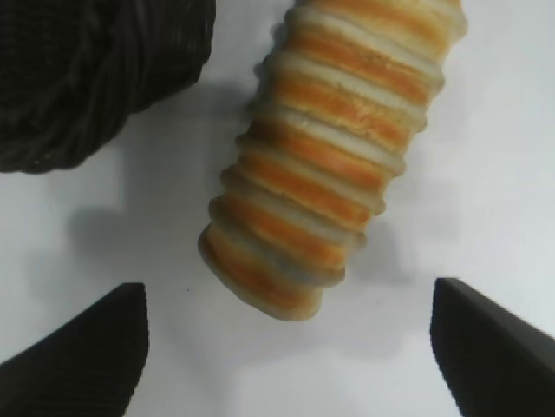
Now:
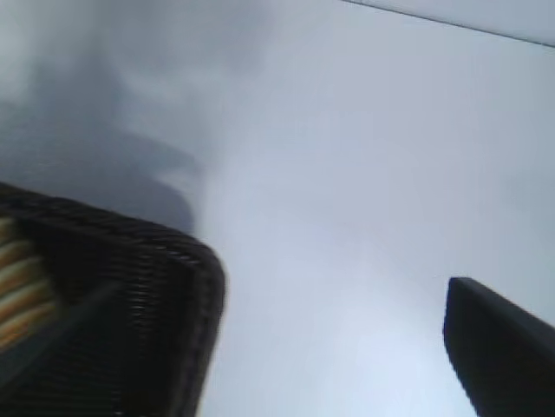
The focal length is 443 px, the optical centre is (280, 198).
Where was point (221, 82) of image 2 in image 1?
out of view
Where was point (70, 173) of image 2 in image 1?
out of view
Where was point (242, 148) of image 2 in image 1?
out of view
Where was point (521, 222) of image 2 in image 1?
out of view
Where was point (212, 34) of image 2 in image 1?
out of view
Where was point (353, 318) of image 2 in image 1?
out of view
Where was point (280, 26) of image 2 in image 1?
out of view
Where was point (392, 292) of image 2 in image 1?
out of view
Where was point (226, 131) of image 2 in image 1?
out of view
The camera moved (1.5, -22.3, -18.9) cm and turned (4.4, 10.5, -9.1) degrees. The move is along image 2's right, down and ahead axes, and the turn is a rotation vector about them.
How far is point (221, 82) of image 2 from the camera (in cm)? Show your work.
In image 1: out of view, so can't triangulate
Depth ≈ 40.1 cm
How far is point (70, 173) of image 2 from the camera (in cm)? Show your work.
In image 1: out of view, so can't triangulate
Depth ≈ 38.6 cm
